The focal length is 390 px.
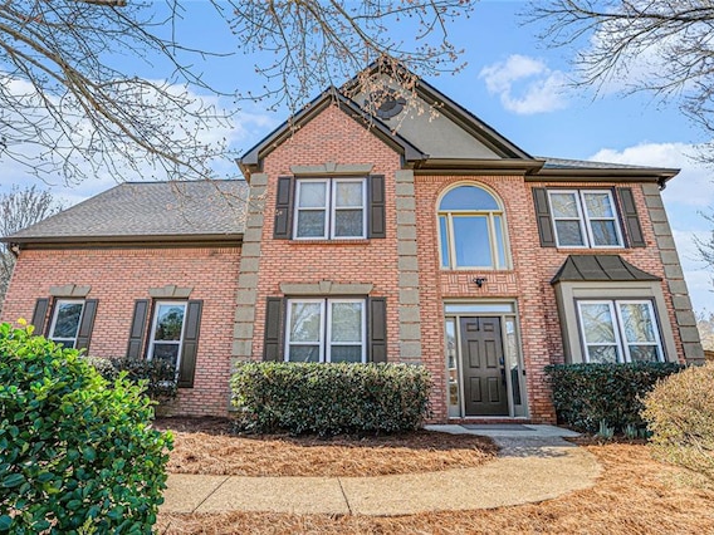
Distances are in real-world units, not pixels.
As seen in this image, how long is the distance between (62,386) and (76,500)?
551 millimetres

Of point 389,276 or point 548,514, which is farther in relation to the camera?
point 389,276

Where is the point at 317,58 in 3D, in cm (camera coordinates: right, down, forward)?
(-48, -251, 467)

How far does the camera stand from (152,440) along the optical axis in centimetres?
217

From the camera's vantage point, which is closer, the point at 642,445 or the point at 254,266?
the point at 642,445

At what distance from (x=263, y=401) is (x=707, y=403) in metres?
5.92

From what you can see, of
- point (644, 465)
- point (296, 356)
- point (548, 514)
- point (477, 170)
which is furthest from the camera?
point (477, 170)

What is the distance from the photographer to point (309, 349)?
814 cm

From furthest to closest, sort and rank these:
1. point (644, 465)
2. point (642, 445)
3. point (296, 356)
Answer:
point (296, 356)
point (642, 445)
point (644, 465)

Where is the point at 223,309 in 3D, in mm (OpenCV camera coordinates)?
(-3116, 975, 8963)

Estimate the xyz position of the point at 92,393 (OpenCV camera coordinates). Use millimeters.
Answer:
(-1411, 673, 2032)

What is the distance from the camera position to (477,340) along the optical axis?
8870mm

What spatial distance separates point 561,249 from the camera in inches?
376

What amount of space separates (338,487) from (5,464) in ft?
9.98

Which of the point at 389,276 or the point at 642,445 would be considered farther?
the point at 389,276

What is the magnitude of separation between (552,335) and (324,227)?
5.63 meters

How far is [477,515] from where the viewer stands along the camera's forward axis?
3327 millimetres

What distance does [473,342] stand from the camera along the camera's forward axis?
29.1 feet

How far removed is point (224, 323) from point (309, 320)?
2092mm

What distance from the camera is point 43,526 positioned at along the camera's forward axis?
1586 millimetres

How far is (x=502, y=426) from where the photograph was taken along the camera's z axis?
7853 mm

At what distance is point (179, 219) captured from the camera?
1019cm

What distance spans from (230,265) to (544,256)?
749 centimetres
